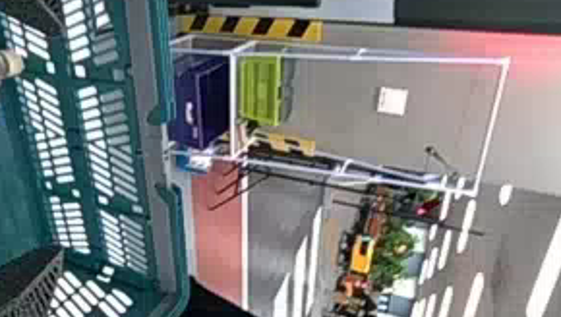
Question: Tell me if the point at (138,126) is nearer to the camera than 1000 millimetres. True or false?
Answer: True

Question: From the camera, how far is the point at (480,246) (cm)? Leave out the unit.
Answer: 663

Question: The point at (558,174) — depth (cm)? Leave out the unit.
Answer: 202

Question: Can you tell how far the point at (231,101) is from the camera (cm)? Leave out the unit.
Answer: 199

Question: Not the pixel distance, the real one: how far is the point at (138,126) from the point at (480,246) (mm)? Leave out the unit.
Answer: 7039

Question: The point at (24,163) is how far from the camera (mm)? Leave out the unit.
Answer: 536

